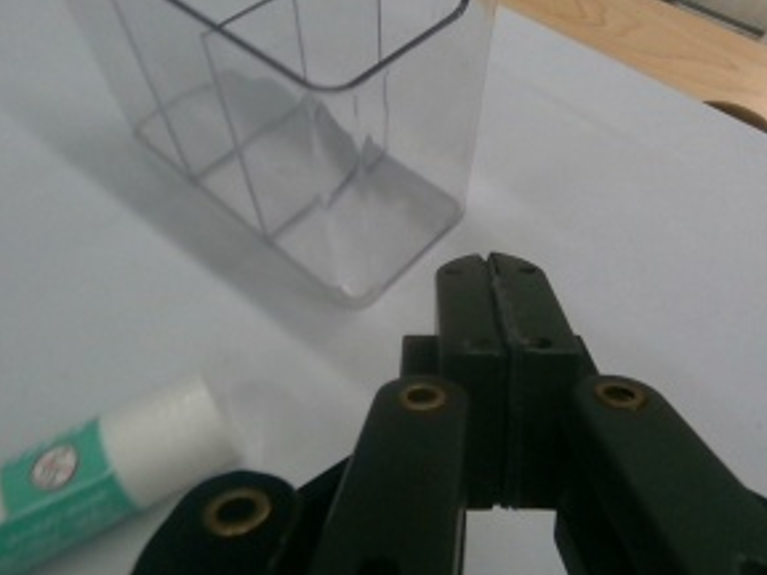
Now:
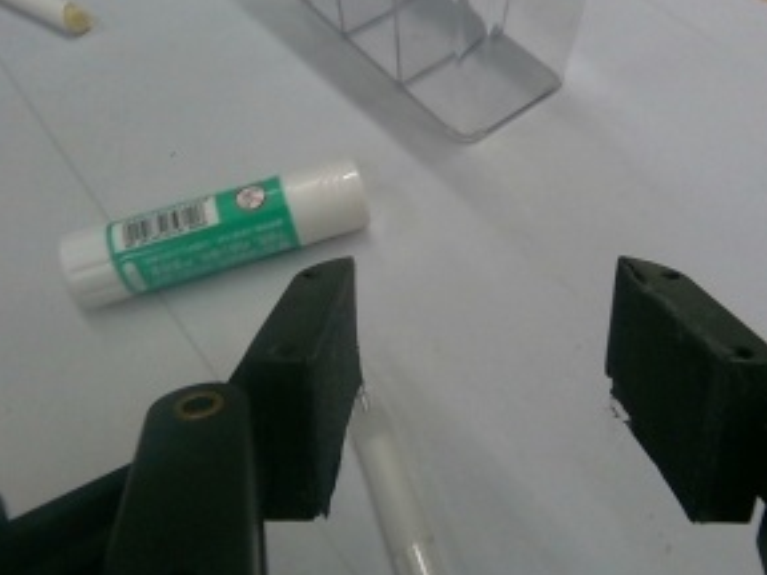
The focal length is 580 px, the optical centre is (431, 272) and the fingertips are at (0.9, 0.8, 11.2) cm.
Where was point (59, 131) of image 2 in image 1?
out of view
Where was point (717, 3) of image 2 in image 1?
[616, 91]
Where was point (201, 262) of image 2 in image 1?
out of view
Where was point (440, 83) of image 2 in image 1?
[317, 231]
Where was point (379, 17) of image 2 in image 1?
[231, 152]
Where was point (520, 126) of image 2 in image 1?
[421, 273]
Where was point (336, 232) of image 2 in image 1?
[194, 478]
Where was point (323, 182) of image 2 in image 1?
[162, 415]
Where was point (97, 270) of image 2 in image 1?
out of view
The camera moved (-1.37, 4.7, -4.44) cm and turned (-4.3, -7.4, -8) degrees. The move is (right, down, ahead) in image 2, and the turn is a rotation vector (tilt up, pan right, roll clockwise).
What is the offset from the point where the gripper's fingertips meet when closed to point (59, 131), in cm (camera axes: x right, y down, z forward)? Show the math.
In image 1: out of view, so can't triangulate
Depth ≈ 23.4 cm
Right of the camera = (x - centre x) × depth / focal length = (59 - 431) × 23.4 / 580 = -15.0 cm
Down from the camera = (y - centre y) × depth / focal length = (131 - 272) × 23.4 / 580 = -5.7 cm
Offset = (right, down, depth) - fingertips = (-15.0, -5.7, 23.4) - (0.9, 0.8, 11.2) = (-15.9, -6.5, 12.2) cm
Between the fingers? no
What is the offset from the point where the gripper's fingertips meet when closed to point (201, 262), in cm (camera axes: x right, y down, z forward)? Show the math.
In image 1: out of view, so can't triangulate
Depth ≈ 18.7 cm
Right of the camera = (x - centre x) × depth / focal length = (201 - 431) × 18.7 / 580 = -7.4 cm
Down from the camera = (y - centre y) × depth / focal length = (262 - 272) × 18.7 / 580 = -0.3 cm
Offset = (right, down, depth) - fingertips = (-7.4, -0.3, 18.7) - (0.9, 0.8, 11.2) = (-8.3, -1.1, 7.5) cm
Between the fingers? no
